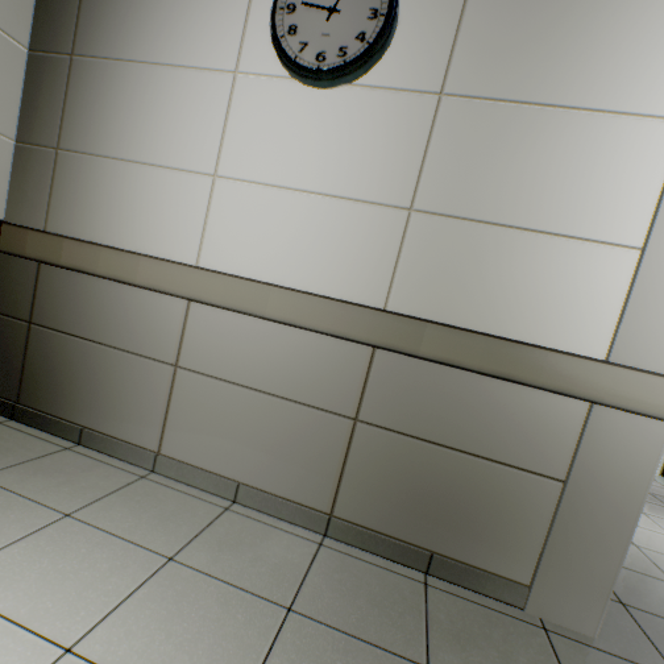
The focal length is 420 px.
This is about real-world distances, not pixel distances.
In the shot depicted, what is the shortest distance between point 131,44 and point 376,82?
52.7 inches

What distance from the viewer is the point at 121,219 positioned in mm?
2284

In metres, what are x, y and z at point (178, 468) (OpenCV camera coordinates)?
(-0.84, 0.74, 2.18)

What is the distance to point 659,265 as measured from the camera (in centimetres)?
177

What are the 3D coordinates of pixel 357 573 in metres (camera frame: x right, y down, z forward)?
(0.11, 1.07, 1.78)

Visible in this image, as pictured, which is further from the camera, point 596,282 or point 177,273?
point 177,273

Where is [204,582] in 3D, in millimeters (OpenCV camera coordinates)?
(-473, 932, 1464)

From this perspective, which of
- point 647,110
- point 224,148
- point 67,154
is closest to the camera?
point 647,110

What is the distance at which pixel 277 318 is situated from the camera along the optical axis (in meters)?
2.05

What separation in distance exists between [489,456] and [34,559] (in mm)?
1838

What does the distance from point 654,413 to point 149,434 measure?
7.71 ft

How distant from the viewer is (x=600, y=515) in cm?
178

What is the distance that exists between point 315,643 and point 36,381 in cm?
215

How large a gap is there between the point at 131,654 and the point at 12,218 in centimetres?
245

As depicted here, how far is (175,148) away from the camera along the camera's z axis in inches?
87.5

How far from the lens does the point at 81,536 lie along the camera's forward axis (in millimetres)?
1531

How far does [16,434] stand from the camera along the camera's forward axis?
2240 mm

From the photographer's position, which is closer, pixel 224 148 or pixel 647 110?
pixel 647 110

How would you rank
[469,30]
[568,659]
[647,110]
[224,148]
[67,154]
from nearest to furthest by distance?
1. [568,659]
2. [647,110]
3. [469,30]
4. [224,148]
5. [67,154]

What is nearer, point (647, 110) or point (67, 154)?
point (647, 110)

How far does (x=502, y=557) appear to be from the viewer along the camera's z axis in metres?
1.88

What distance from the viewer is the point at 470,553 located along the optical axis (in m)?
1.90

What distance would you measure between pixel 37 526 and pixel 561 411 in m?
2.19
